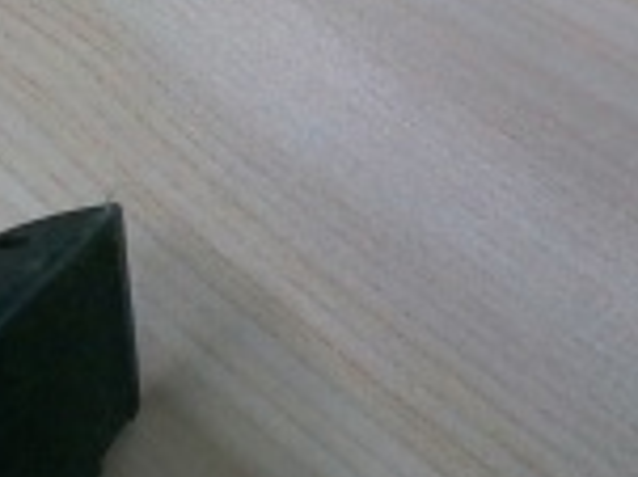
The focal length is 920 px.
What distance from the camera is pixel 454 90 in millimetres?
114

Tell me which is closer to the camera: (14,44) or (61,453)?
(61,453)

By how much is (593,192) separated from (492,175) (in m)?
0.012

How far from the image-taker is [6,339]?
0.068 metres

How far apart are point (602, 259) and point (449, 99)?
28 millimetres

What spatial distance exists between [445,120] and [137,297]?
0.137 ft

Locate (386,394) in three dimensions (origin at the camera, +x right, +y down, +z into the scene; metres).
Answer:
(0.008, 0.017, 0.100)

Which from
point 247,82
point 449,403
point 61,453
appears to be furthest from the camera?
point 247,82

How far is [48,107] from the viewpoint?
0.122 m

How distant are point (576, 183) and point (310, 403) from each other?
40 mm

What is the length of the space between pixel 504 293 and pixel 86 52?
0.063m

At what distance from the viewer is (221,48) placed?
0.399ft

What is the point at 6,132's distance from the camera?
121 millimetres

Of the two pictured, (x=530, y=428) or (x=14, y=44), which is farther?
(x=14, y=44)

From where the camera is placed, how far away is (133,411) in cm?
10.3

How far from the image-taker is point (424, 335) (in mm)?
102

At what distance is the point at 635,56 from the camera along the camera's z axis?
0.112 meters

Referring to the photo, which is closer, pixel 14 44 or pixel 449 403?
pixel 449 403

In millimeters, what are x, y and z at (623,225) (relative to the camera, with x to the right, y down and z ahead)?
(36, -1, 104)

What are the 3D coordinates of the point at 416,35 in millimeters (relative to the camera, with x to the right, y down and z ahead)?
(13, -26, 118)

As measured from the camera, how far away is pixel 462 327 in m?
0.102

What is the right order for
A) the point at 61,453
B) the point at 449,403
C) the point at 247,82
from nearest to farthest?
the point at 61,453, the point at 449,403, the point at 247,82

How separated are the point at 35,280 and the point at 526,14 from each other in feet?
0.239
